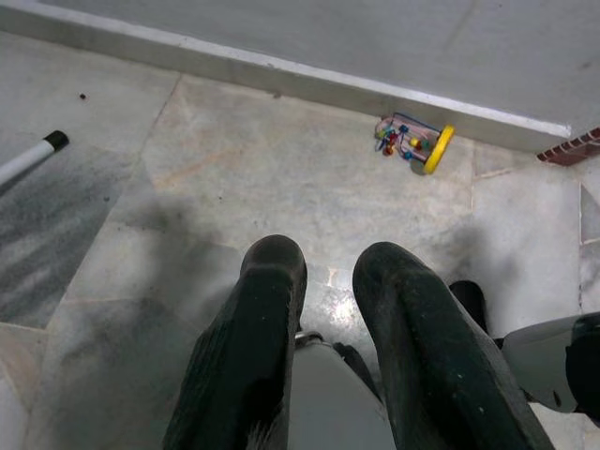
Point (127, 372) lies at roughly sixty-one centimetres from the camera.
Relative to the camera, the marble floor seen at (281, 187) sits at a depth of sixty-seven centimetres.
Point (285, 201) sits sixty-seven centimetres from the camera.
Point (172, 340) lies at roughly sixty-two centimetres from the camera.
